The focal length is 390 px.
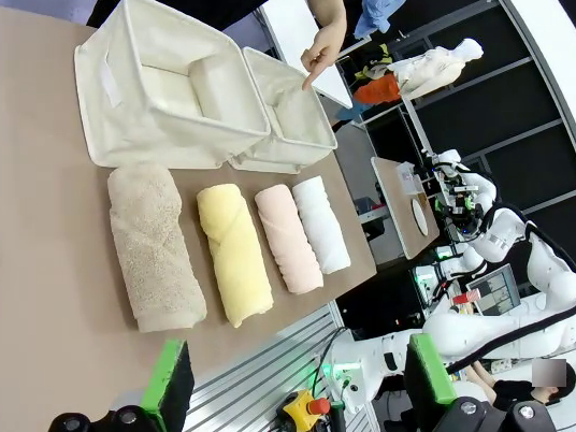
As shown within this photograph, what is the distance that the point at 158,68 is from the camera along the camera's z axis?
0.66 m

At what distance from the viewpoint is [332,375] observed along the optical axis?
3.251 ft

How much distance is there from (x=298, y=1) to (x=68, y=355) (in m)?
1.81

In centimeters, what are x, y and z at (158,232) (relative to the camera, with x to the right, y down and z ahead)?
(-15.2, 1.8, 44.0)

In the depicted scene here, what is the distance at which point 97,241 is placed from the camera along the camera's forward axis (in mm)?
453

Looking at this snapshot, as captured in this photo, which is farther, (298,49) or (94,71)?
(298,49)

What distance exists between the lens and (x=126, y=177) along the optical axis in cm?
45.5

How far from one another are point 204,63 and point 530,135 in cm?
425.9

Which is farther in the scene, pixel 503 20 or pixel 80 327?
pixel 503 20

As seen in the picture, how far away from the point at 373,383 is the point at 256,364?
39.7 cm

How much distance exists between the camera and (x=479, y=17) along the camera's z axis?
12.673 feet

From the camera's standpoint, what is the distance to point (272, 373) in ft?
2.76

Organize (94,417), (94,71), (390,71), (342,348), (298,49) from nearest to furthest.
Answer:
(94,417), (94,71), (342,348), (298,49), (390,71)

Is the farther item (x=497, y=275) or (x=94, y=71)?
(x=497, y=275)

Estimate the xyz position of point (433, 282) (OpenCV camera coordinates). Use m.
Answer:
(0.805, 0.359, 2.033)

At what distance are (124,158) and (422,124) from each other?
4459mm

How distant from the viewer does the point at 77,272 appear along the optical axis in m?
0.41

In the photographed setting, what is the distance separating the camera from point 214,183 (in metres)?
0.69

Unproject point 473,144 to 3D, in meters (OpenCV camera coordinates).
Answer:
(2.139, -0.850, 4.131)

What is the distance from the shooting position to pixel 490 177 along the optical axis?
400.4 centimetres

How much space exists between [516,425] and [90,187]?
1.687ft

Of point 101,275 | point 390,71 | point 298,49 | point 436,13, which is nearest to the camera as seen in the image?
point 101,275

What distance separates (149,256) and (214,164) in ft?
0.99
